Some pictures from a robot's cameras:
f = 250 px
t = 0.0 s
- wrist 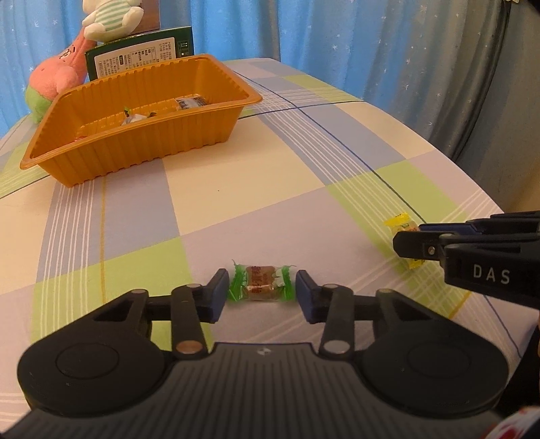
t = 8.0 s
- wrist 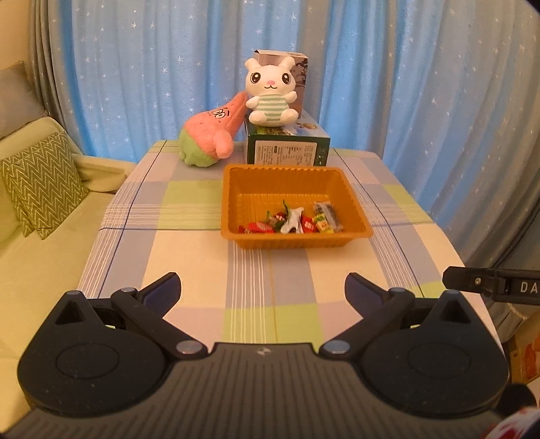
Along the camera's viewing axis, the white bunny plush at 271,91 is 0.553 m out.
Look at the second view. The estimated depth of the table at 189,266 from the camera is 0.430 m.
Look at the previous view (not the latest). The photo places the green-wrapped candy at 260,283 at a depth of 0.158 m.
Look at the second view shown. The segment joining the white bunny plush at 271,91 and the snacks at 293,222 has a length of 0.317 m.
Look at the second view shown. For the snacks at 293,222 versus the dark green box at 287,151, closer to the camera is the snacks.
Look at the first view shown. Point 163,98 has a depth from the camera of 0.368 m.
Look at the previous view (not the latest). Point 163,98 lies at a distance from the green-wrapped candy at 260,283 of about 0.357 m.
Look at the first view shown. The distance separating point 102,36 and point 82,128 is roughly 0.182 m.
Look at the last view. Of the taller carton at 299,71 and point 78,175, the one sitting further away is point 78,175.
